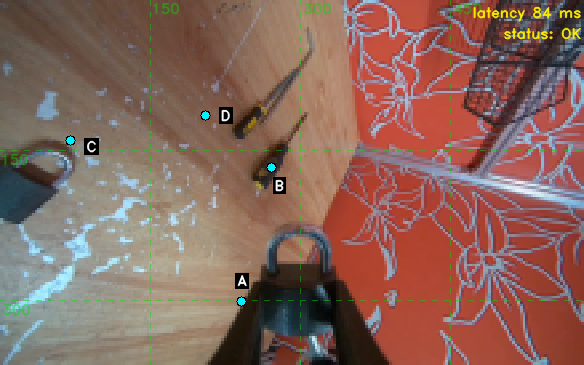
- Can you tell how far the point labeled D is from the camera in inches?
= 9.8
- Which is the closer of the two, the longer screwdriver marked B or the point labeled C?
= point labeled C
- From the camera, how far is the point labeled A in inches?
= 15.9
